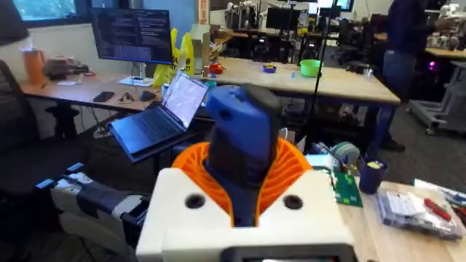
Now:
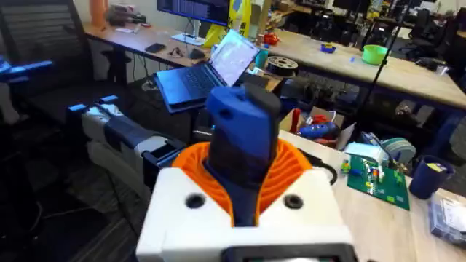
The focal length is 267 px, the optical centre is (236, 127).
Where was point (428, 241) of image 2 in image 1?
[381, 230]
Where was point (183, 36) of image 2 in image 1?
[130, 79]
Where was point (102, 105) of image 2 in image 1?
[70, 176]
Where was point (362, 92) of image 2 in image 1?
[307, 103]
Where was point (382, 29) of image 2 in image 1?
[312, 45]
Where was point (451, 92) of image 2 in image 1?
[379, 90]
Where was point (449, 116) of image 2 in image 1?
[383, 111]
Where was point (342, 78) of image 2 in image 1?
[288, 93]
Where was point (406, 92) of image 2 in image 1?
[343, 97]
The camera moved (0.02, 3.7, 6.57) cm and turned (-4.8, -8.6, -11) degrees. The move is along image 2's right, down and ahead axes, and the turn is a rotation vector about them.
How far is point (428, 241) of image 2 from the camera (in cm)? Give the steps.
Match in image 1: (381, 230)
Lens distortion: small
Corrected for the turn = (381, 230) rotated by (4.8, 8.6, 11) degrees = (409, 244)
Parallax in x = 409 − 428 = -19 px
Pixels from centre = 409 − 236 = 173 px
Depth = (focal length × move right − pixels from centre × move ahead) ÷ parallax = (267 × 0.02 − 173 × 6.57) ÷ (-19) = (5.34 − 1136.61) ÷ (-19) = -1131.27 ÷ (-19) = 59.5 cm
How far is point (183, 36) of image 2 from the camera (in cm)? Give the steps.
Match in image 1: (130, 79)
Lens distortion: small
Corrected for the turn = (130, 79) rotated by (4.8, 8.6, 11) degrees = (185, 43)
Parallax in y = 43 − 36 = 7 px, too small to triangulate
Depth ≈ 207.0 cm
